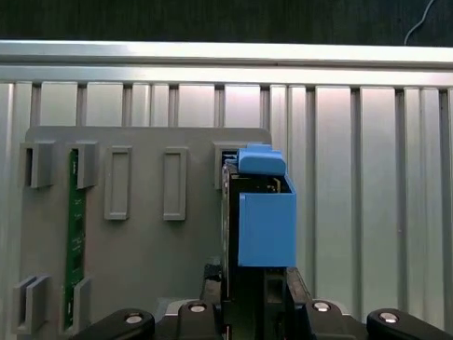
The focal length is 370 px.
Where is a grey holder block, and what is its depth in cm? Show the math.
Location: (29, 302)
Opposite edges: (12, 304), (46, 305)
Size in pixels = sqrt((46 - 12)**2 + (305 - 304)**2) = 34 px
Actual size ~ 2.5 cm
Depth = focal length * actual size / size in pixels = 370 * 2.5 / 34 = 27.2 cm
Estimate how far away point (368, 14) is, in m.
1.18
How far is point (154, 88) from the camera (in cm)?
31.8
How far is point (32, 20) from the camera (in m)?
1.14
